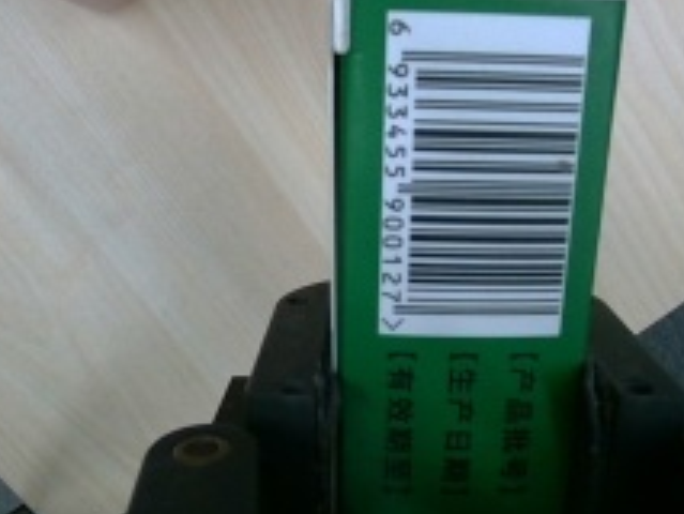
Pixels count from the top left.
the surface at x=566, y=175 distance from viewpoint: 74 millimeters.
d(the surface at x=277, y=107, the surface at x=319, y=85): 21 millimeters.
the surface at x=566, y=175 ↔ the surface at x=663, y=85 distance: 285 millimeters.
camera proximity the surface at x=573, y=377 vs the surface at x=139, y=338: The surface at x=573, y=377.
depth order the surface at x=663, y=85 vs the surface at x=560, y=142 - farther: The surface at x=663, y=85.
the surface at x=319, y=85 z-depth: 310 millimeters.
